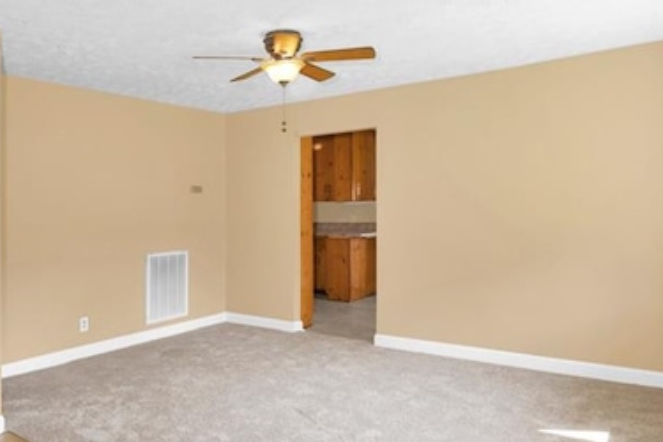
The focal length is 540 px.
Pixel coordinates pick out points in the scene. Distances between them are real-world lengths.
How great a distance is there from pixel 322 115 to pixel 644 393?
3.37 metres

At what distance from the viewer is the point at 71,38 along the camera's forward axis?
3166mm

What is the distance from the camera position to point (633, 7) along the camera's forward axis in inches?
131

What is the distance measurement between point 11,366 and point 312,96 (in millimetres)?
3543

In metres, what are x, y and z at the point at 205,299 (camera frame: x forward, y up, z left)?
(5.75, -0.85, 1.38)

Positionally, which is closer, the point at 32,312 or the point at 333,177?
the point at 32,312

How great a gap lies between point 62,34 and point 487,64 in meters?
3.08

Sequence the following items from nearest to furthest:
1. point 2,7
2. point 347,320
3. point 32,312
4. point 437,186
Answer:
point 2,7
point 32,312
point 437,186
point 347,320

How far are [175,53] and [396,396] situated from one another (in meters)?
2.78

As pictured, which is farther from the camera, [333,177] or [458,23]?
[333,177]

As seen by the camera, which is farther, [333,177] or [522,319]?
[333,177]

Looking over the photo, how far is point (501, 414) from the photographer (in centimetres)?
354

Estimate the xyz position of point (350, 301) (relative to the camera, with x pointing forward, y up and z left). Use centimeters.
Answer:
(767, -111, -22)

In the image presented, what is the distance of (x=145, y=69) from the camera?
3.99m

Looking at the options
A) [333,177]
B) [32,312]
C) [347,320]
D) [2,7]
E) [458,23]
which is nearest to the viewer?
[2,7]

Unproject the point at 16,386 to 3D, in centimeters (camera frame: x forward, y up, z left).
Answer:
(363, -120, 228)

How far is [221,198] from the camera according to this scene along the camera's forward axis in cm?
599

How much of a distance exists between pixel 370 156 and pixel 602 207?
3841mm

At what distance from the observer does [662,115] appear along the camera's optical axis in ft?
13.4

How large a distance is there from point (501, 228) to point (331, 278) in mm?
3558

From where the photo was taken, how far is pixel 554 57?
4.33 m

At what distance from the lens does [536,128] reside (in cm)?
448

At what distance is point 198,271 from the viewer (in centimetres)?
567
